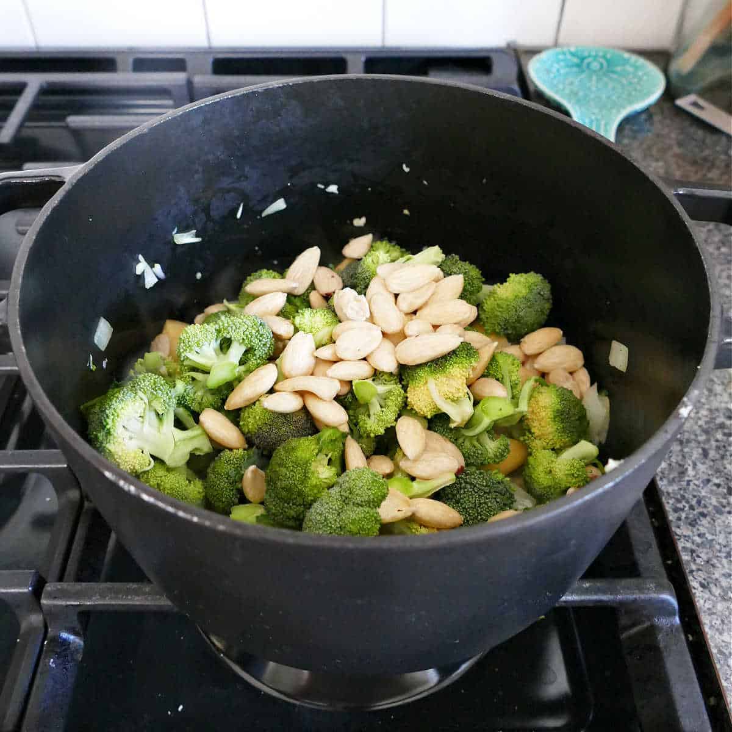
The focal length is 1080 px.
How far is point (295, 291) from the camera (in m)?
0.517
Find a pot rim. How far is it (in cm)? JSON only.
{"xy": [351, 540], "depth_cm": 32.5}
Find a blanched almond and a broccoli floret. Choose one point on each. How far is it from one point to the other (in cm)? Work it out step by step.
Blanched almond: pixel (310, 385), depth ~ 45.7 cm
Broccoli floret: pixel (142, 426), depth ~ 44.5 cm
Offset in the image plane ~ 7.1 cm
Depth offset = 45.7 - 44.5 = 1.2 cm
Distance = sqrt(offset in the image plane**2 + depth offset**2) = sqrt(7.1**2 + 1.2**2) = 7.2 cm
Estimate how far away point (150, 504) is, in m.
0.334
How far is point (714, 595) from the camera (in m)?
0.436
